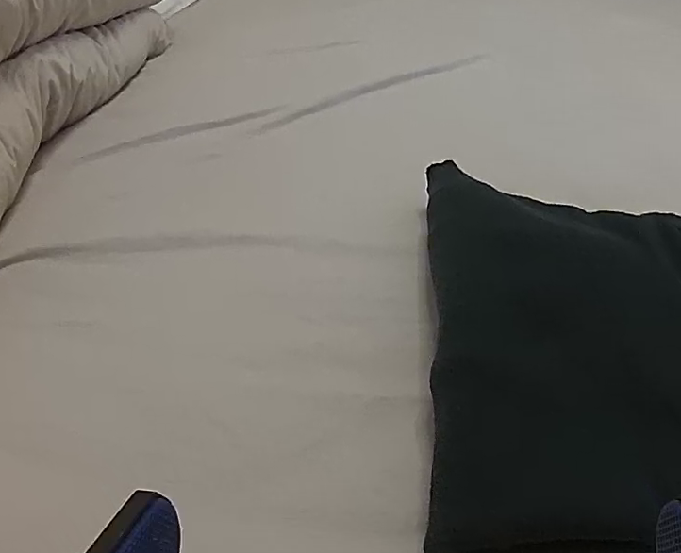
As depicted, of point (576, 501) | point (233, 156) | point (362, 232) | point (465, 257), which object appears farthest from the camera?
point (233, 156)

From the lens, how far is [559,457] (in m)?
0.25

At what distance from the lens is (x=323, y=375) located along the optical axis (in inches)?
13.75

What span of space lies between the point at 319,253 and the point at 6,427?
26.7cm

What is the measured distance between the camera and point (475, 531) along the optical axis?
0.774 feet

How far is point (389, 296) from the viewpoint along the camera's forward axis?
0.40 metres

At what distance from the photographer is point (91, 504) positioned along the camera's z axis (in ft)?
0.97

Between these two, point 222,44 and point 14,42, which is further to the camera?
point 222,44

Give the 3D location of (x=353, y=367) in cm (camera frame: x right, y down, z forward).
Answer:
(0.7, 5.5, 35.1)

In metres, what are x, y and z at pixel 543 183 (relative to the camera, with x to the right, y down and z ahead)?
(0.178, -0.085, 0.490)

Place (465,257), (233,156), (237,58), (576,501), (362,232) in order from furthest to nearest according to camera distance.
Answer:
1. (237,58)
2. (233,156)
3. (362,232)
4. (465,257)
5. (576,501)

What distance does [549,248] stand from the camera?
348mm

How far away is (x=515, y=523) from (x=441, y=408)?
7.0cm

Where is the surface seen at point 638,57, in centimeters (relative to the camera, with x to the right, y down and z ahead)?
(44.1, -35.0, 76.3)

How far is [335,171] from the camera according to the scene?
54.0 centimetres

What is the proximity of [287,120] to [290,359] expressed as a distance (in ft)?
1.19

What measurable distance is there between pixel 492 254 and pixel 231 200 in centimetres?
26.4

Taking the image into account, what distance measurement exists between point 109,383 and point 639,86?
0.71 meters

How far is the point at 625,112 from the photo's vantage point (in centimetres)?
60.1

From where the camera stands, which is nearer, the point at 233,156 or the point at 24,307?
the point at 24,307

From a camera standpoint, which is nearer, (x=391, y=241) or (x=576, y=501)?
(x=576, y=501)

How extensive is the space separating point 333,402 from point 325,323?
66mm

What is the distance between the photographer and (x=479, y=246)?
1.173 ft
